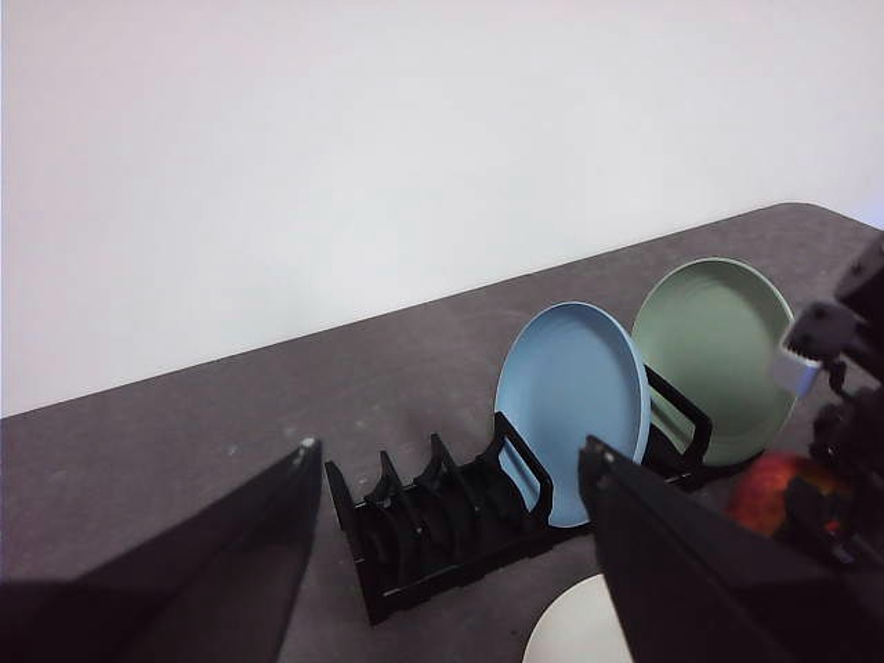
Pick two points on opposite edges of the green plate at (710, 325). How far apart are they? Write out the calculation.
Physical size: about 18.2 cm
Edge pixels: (678, 267), (775, 433)
Size in the image = sqrt((775 - 678)^2 + (433 - 267)^2) = 192 px
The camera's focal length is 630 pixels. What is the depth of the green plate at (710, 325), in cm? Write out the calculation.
Distance = focal length * physical size / size in the image = 630 * 18.2 / 192 = 59.7 cm
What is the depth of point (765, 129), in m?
1.025
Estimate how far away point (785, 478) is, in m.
0.394
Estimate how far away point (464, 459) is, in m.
0.670
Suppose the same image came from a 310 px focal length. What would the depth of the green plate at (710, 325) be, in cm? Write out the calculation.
Distance = focal length * physical size / size in the image = 310 * 18.2 / 192 = 29.4 cm
